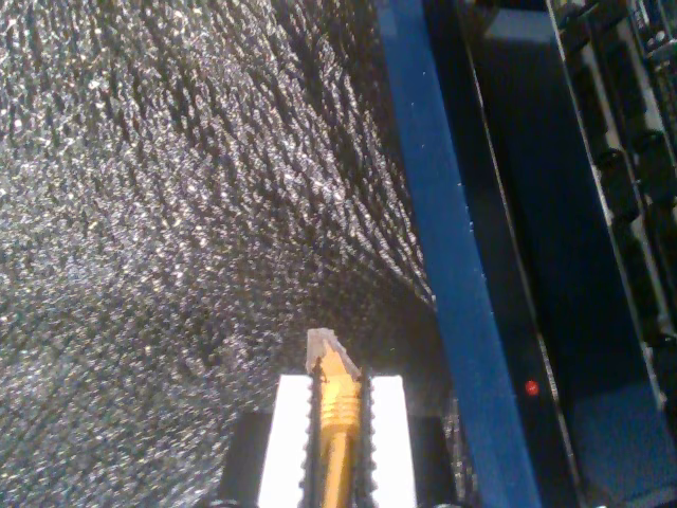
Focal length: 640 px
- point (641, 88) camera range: 36 centimetres
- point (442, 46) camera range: 53 centimetres
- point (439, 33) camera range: 53 centimetres
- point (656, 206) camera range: 36 centimetres
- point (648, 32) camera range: 35 centimetres
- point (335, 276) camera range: 42 centimetres
